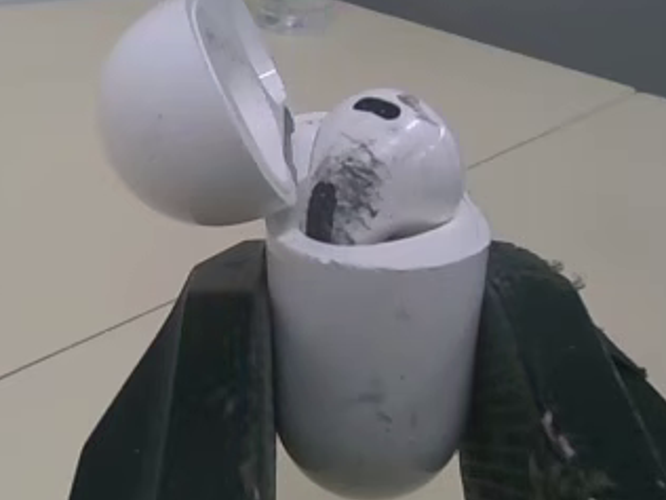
| the case at pixel (376, 355) depth from viewpoint | 2.9 inches |
| depth to the surface at (475, 347) | 3.1 inches |
| distance from camera to the surface at (371, 338) | 2.8 inches |
| the surface at (407, 479) z distance from camera | 3.2 inches |
| distance camera to the surface at (652, 425) | 2.6 inches |
